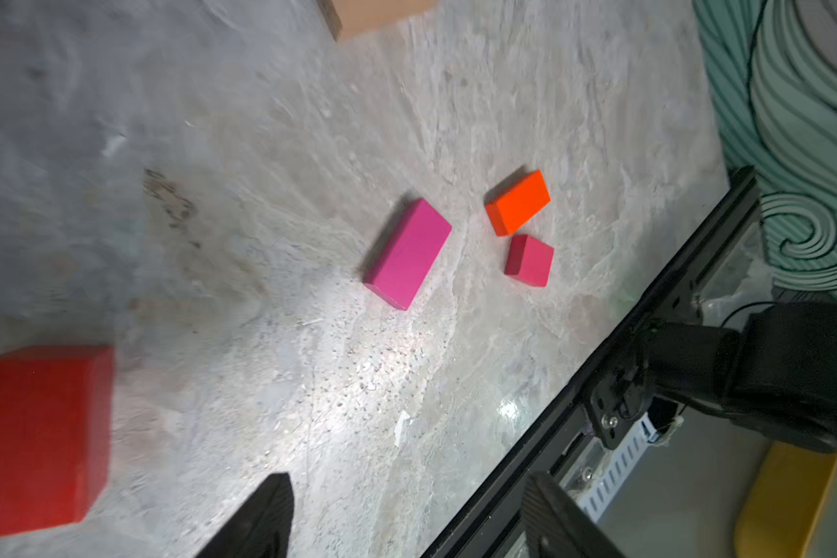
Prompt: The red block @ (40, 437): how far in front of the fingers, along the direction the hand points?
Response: The gripper's remaining advance to be level with the red block @ (40, 437) is 2.2cm.

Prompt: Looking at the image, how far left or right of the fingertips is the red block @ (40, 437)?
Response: The side-to-side move that centers the gripper on the red block @ (40, 437) is 13.1cm to the left.

